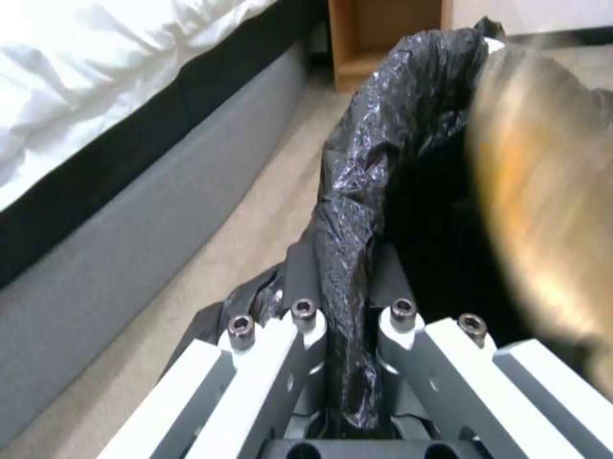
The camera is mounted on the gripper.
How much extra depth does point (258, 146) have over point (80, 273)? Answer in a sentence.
The front-to-back separation from point (80, 273) back to point (258, 146) is 397 mm.

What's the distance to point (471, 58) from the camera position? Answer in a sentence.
Along the camera's viewing axis, point (471, 58) is 133 mm out.

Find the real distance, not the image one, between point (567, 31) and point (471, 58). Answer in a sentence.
Taking depth into account, point (567, 31) and point (471, 58) are 1432 mm apart.

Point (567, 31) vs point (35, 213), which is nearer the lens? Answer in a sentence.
Of point (567, 31) and point (35, 213), the lower depth value goes to point (35, 213).

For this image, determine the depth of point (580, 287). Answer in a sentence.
Point (580, 287) is at a depth of 90 mm.

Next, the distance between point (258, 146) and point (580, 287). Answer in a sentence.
The 3D distance between point (258, 146) and point (580, 287) comes to 882 mm.

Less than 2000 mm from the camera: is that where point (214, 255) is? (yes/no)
yes

